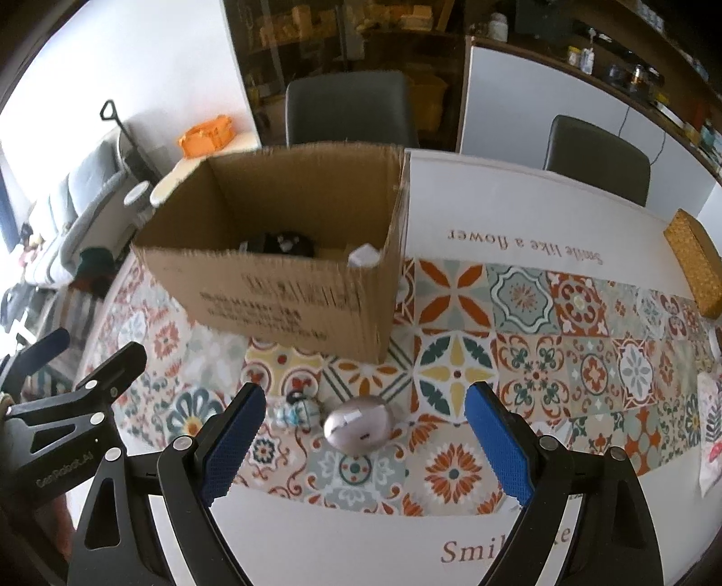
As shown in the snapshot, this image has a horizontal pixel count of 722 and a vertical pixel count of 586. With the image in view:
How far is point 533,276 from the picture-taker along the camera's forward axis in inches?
12.54

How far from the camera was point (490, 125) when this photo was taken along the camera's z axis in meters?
0.741

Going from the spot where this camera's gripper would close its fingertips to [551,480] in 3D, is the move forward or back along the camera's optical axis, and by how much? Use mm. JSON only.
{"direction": "back", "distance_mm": 78}

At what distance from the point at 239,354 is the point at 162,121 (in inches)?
74.09

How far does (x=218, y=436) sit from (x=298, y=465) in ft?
0.622

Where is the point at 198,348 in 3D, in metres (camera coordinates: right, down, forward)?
(-0.207, 0.047, 0.299)

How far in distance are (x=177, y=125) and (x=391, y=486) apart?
6.596ft

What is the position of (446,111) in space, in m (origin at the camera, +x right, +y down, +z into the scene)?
(0.325, -0.800, 0.875)

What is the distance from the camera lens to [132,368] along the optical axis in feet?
0.347

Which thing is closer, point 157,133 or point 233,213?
point 233,213

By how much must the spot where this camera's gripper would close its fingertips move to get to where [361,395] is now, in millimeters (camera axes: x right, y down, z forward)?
(-4, 39, 111)

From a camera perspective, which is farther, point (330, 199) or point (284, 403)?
point (330, 199)

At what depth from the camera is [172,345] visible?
0.302 metres

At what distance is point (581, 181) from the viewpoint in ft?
1.480

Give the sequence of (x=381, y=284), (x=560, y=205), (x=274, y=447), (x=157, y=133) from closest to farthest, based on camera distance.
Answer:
(x=381, y=284)
(x=274, y=447)
(x=560, y=205)
(x=157, y=133)

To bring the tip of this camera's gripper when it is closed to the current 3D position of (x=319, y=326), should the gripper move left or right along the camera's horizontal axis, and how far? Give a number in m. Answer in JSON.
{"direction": "left", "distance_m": 0.037}

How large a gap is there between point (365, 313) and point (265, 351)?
16.1cm

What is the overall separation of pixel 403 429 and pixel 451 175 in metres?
0.422

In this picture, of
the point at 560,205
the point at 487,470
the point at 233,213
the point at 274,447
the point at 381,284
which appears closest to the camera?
the point at 381,284

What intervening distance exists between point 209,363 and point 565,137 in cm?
76.8

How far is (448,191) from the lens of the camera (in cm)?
41.5

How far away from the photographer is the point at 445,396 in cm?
25.4

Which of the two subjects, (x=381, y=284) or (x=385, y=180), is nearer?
(x=381, y=284)

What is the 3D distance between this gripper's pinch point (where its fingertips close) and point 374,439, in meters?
0.113

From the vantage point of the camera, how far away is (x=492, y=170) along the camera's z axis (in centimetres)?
45.3

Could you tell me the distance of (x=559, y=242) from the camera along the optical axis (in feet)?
1.145

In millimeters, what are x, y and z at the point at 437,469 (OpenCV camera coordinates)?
(66, 145, 219)
